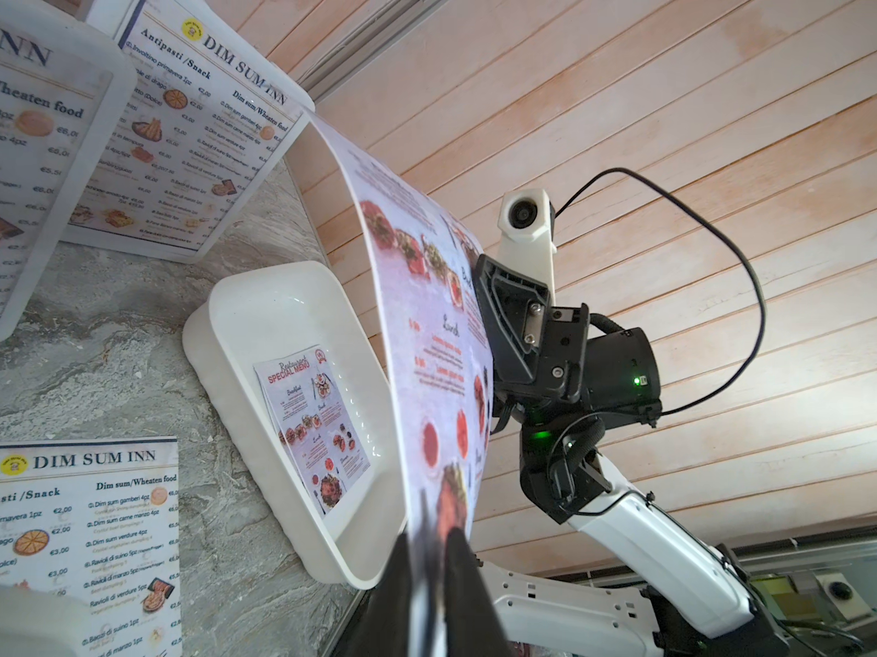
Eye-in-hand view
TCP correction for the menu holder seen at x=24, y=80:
Left: 6.9 in / up: 4.3 in
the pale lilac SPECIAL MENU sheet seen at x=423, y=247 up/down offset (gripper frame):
Up: 2.2 in
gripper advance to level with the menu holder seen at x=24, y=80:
5.0 in
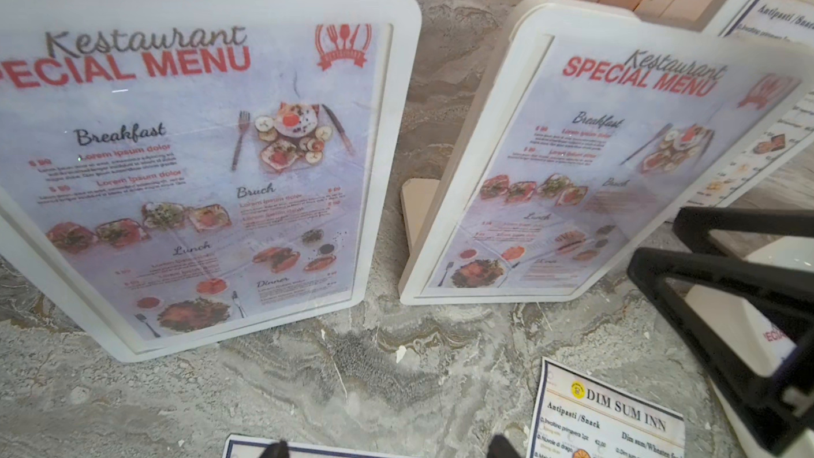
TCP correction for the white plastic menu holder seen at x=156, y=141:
Left: 3.3 in / up: 2.1 in
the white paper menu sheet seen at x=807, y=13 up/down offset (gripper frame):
Up: 3.7 in
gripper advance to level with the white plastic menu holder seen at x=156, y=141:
3.1 in
